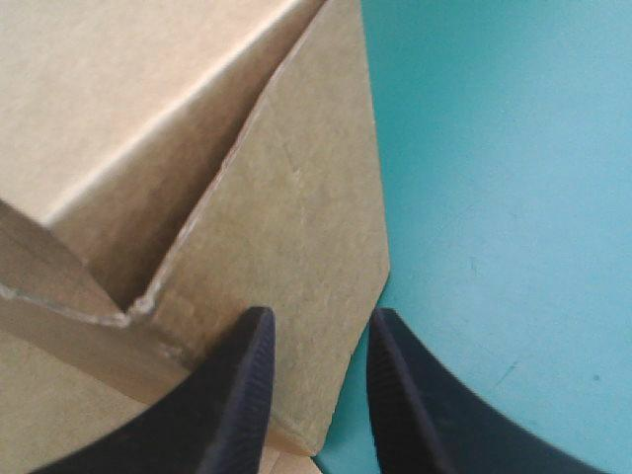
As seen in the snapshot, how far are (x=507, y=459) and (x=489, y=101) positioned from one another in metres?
0.272

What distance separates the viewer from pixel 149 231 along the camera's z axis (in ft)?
0.301

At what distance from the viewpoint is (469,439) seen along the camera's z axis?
2.66 inches

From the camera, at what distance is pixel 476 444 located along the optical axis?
6.6cm

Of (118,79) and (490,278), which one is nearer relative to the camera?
(118,79)

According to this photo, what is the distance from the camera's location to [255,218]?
0.373 feet

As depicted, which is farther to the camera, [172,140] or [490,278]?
[490,278]

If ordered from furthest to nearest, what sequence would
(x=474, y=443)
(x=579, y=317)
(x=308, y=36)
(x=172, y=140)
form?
(x=579, y=317) → (x=308, y=36) → (x=172, y=140) → (x=474, y=443)

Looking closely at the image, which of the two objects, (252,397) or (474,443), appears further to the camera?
(252,397)

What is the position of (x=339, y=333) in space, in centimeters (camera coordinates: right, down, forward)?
(1.0, 5.2, 21.2)

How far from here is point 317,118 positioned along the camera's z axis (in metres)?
0.129

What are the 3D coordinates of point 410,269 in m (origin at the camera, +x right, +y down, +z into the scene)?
(0.053, 0.031, 0.273)

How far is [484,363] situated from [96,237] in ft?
0.712

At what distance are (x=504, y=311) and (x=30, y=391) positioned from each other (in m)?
0.280

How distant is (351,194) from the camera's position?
0.174m

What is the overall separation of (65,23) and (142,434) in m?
0.091

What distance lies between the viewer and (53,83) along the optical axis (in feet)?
0.317

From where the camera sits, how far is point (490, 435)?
0.226 feet

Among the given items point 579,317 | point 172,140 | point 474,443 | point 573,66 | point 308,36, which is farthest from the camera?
point 573,66

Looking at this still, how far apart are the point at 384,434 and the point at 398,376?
2.0 cm

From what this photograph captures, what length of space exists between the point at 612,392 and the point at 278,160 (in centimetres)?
21.0

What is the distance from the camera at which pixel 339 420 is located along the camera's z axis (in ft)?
0.831

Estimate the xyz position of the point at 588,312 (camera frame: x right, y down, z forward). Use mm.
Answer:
(136, 49, 245)
